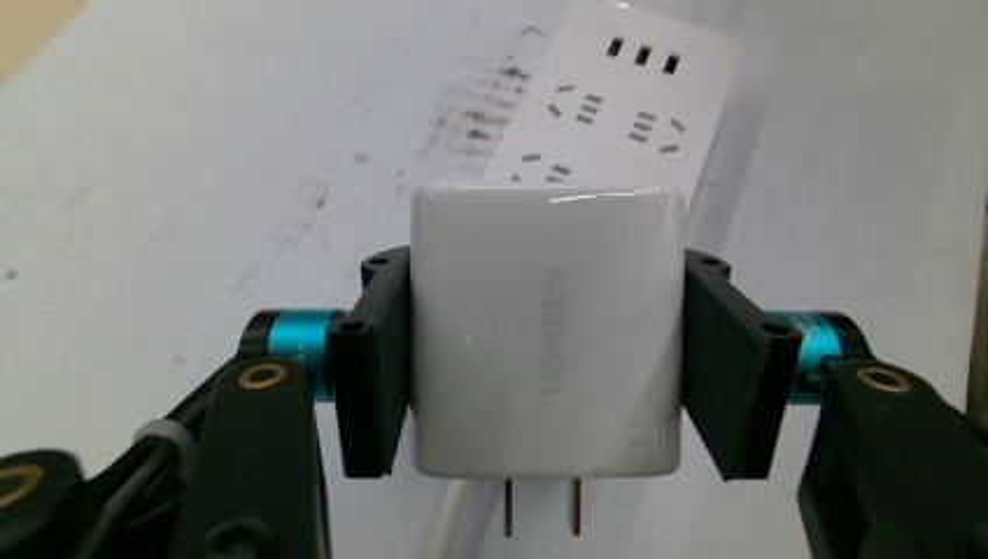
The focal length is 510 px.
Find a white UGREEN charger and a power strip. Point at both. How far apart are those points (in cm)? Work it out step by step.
White UGREEN charger: pixel (546, 262), depth ≈ 8.7 cm
Power strip: pixel (616, 119), depth ≈ 22.8 cm
Offset in the image plane ≈ 8.3 cm
Depth offset = 22.8 − 8.7 = 14.1 cm
Straight-line distance = √(offset in the image plane² + depth offset²) = √(8.3² + 14.1²) = 16.4 cm
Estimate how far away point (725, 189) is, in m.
0.245
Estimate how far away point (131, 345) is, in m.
0.225
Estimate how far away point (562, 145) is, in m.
0.223
